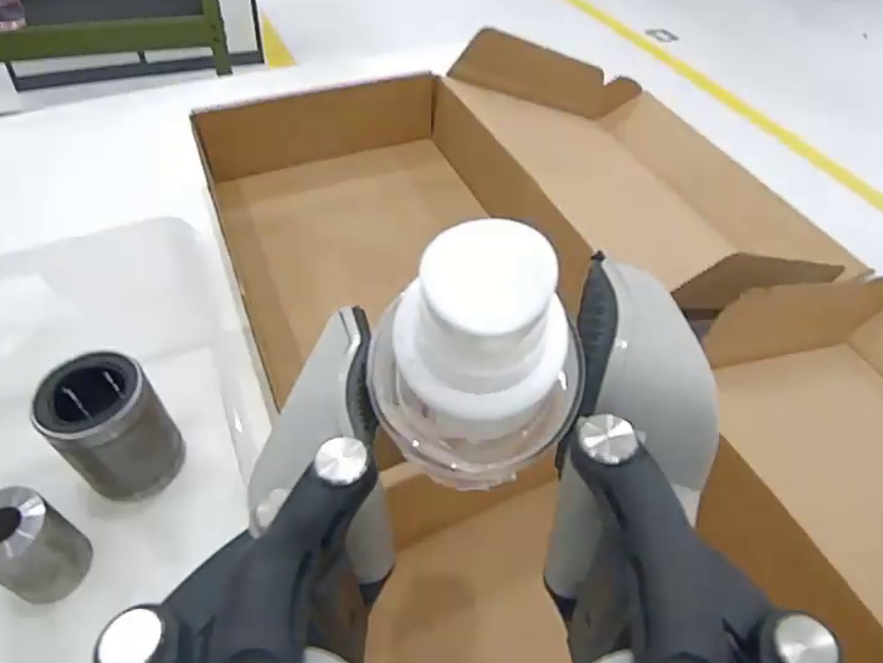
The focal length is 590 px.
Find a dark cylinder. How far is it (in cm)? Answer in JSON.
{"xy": [136, 430], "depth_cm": 28.3}
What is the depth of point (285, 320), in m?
0.401
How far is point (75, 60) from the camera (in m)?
1.745
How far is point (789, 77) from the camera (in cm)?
216.5
